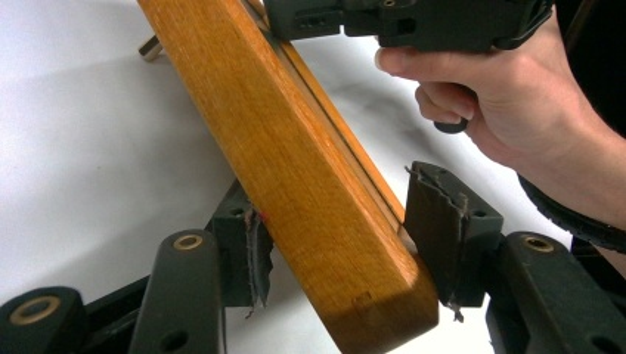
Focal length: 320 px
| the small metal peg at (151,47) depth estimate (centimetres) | 16 |
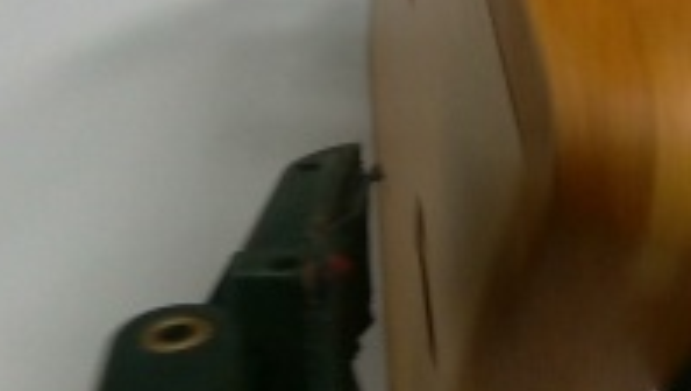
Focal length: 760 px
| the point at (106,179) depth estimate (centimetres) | 20 |
